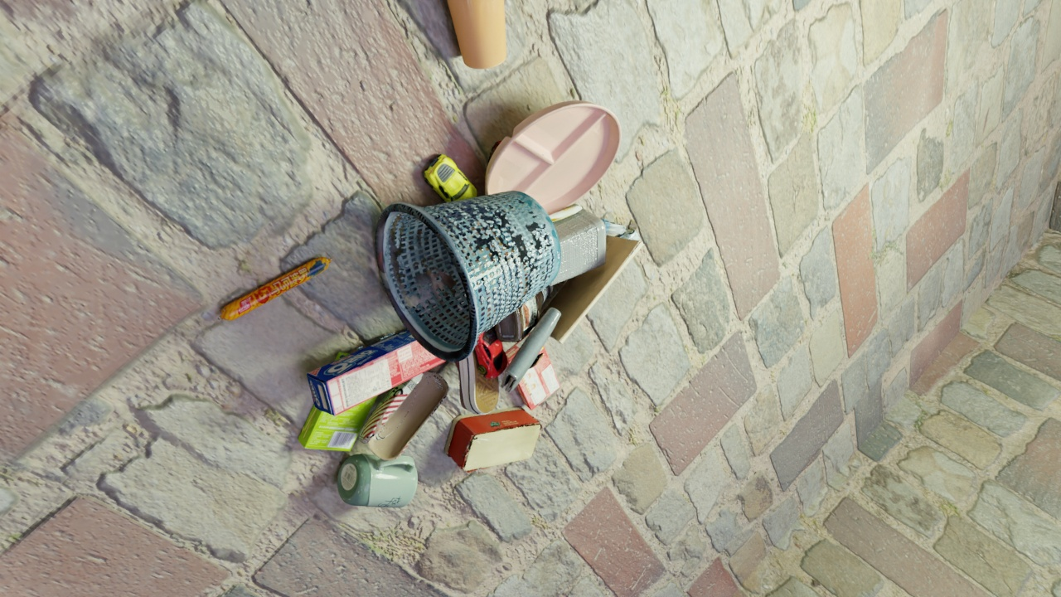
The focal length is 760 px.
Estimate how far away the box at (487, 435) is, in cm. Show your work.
Edges: (444, 446), (540, 433)
True span ≈ 17.5 cm
Apparent span = √((540 - 444)² + (446 - 433)²) = 97 px
Distance = focal length × true span / apparent span = 760 × 17.5 / 97 = 137.1 cm
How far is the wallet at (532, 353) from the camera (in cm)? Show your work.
Edges: (557, 308), (503, 389)
True span ≈ 15.3 cm
Apparent span = √((557 - 503)² + (389 - 308)²) = 97 px
Distance = focal length × true span / apparent span = 760 × 15.3 / 97 = 119.9 cm
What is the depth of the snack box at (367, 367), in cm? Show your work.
Edges: (313, 404), (427, 350)
True span ≈ 18.4 cm
Apparent span = √((427 - 313)² + (404 - 350)²) = 126 px
Distance = focal length × true span / apparent span = 760 × 18.4 / 126 = 111.0 cm
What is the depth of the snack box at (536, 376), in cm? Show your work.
Edges: (519, 343), (540, 404)
True span ≈ 12.0 cm
Apparent span = √((540 - 519)² + (404 - 343)²) = 65 px
Distance = focal length × true span / apparent span = 760 × 12.0 / 65 = 140.3 cm
